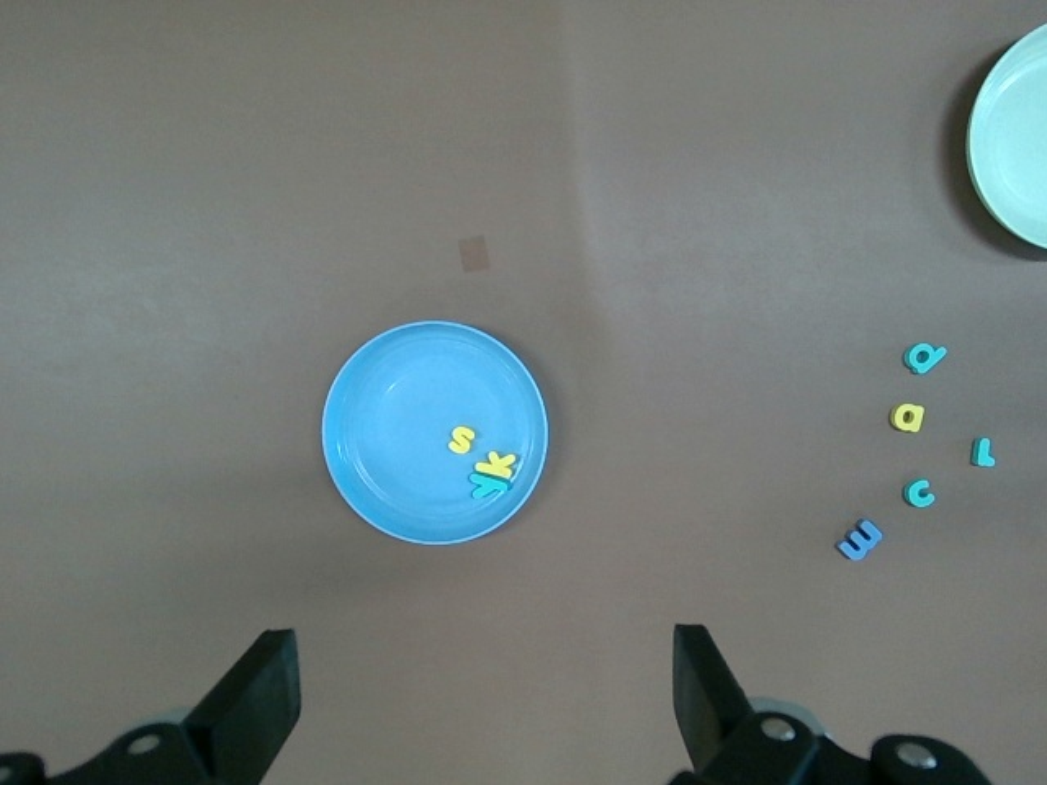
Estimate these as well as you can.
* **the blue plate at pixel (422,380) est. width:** 19.6cm
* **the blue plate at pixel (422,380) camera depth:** 56.9cm
